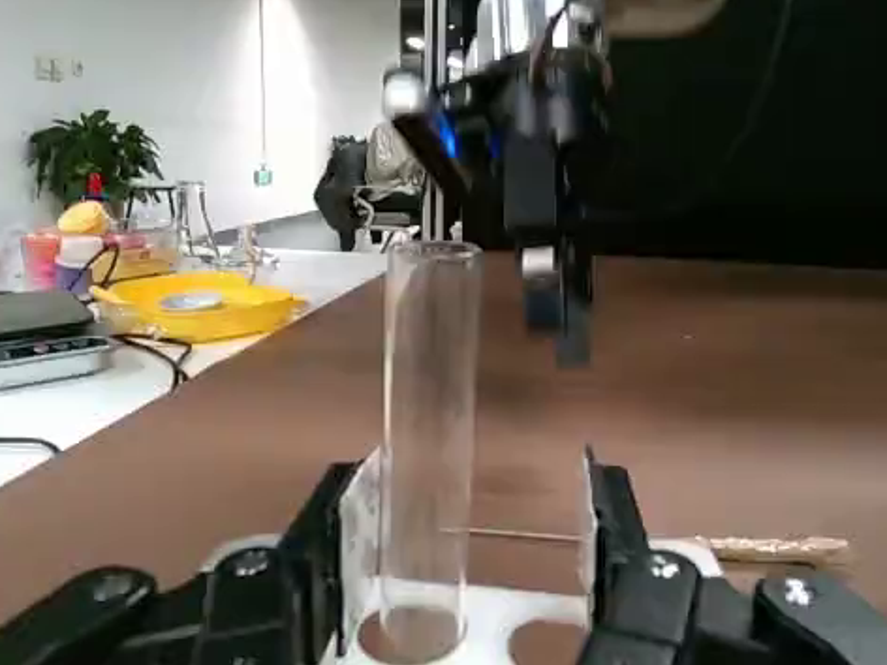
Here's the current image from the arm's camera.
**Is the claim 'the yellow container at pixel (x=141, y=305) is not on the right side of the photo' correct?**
yes

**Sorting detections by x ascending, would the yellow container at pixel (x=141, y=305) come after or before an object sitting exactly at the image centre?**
before

